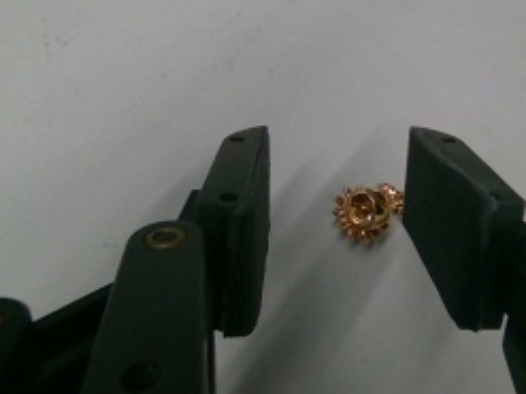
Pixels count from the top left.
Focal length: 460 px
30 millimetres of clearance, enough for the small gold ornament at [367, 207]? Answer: Yes
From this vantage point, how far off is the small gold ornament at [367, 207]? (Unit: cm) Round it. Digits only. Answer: 12
